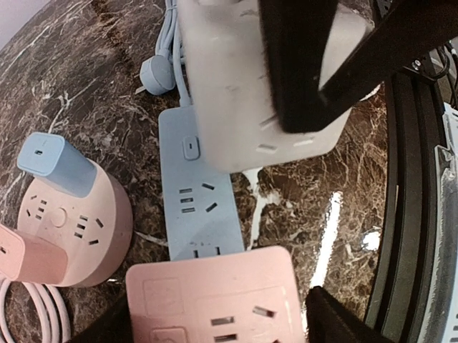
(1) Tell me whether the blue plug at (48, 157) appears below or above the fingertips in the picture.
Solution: above
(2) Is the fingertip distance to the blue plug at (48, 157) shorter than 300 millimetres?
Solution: yes
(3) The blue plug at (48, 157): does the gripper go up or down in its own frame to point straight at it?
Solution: up
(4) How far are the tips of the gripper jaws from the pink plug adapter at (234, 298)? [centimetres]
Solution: 2.2 centimetres
